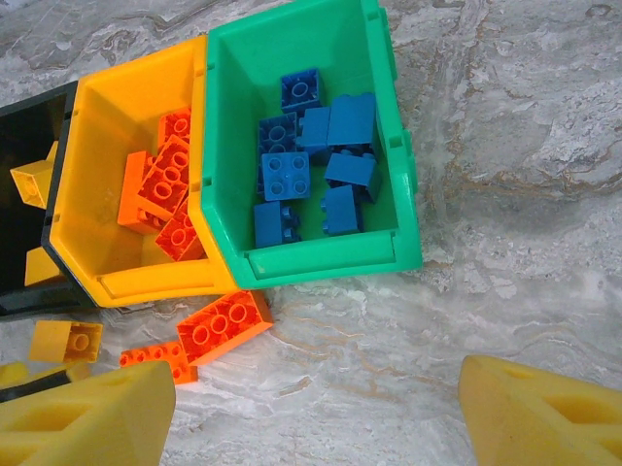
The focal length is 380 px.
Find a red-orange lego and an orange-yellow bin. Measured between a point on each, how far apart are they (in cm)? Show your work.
Red-orange lego: at (227, 322), depth ~ 26.4 cm
Orange-yellow bin: at (118, 262), depth ~ 30.1 cm
Offset across the image ~ 10.4 cm
Depth offset = 30.1 - 26.4 = 3.7 cm
Distance = sqrt(offset across the image**2 + depth offset**2) = sqrt(10.4**2 + 3.7**2) = 11.0 cm
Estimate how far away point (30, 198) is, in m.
0.33
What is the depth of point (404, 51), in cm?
30.5
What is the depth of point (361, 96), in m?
0.27
